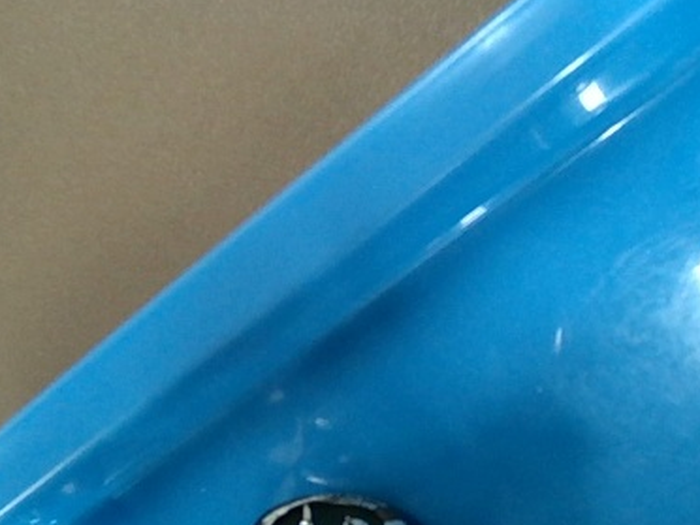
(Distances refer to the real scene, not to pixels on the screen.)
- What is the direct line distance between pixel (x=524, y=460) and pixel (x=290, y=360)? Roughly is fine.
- 2 inches
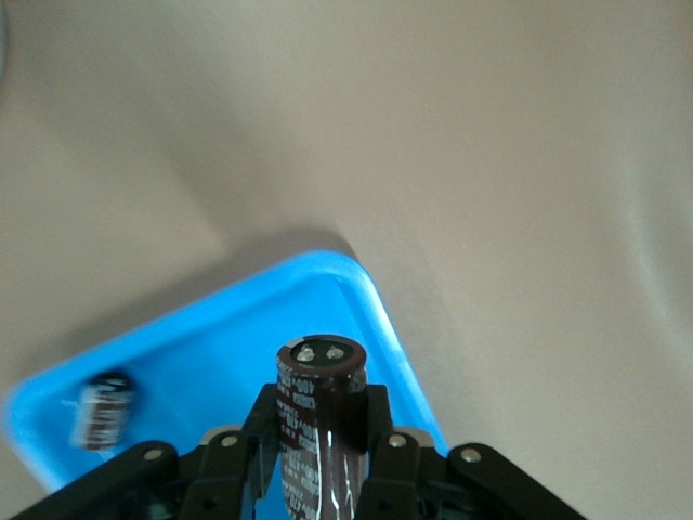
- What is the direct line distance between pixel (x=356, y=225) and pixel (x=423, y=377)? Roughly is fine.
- 5 inches
